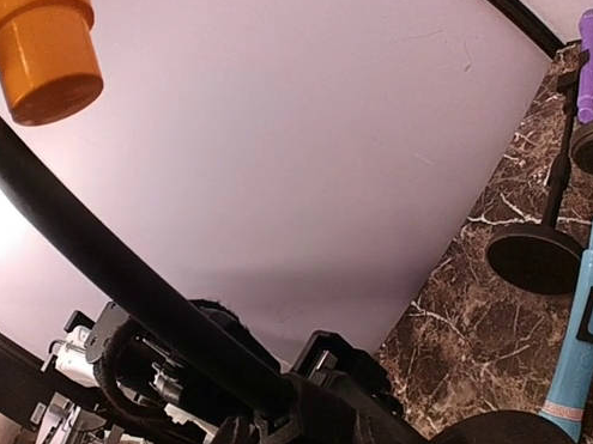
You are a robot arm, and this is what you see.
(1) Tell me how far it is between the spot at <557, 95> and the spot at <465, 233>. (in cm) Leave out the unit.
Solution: 26.6
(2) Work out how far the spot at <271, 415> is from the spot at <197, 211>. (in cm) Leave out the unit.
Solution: 54.6
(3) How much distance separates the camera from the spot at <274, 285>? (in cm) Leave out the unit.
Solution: 65.6
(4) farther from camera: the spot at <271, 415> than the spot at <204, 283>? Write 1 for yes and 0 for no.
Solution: 0
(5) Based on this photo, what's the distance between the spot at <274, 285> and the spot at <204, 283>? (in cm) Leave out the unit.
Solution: 11.4
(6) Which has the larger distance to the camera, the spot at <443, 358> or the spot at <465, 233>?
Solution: spot at <465, 233>
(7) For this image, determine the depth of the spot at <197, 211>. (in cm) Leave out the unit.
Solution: 62.3
